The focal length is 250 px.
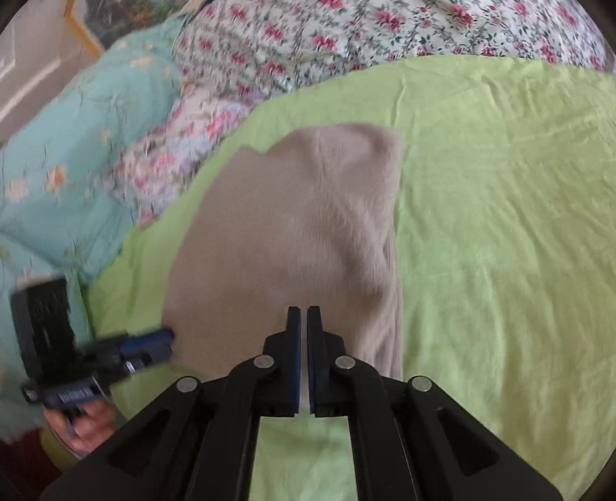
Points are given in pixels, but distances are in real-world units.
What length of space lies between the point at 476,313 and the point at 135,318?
43.0 cm

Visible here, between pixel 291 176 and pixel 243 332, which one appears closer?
pixel 243 332

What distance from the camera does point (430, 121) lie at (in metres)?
0.257

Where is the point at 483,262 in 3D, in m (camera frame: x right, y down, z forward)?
(0.130, 0.009, 0.150)

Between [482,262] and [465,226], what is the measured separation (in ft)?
0.118

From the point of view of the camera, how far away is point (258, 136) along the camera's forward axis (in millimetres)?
456

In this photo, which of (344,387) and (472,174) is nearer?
(344,387)

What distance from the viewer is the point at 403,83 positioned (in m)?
0.310

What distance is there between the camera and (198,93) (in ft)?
1.784

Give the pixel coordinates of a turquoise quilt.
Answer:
[63, 178]

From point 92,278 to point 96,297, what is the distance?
0.180ft

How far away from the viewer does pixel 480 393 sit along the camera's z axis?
10.3 cm

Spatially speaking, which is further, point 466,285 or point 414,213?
point 414,213

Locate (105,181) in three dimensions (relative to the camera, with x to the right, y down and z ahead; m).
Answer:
(-0.531, -0.183, 0.470)

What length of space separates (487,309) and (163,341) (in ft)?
0.859

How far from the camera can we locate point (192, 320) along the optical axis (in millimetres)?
191

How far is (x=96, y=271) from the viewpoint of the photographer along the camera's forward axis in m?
0.435

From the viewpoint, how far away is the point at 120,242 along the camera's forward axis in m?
0.500
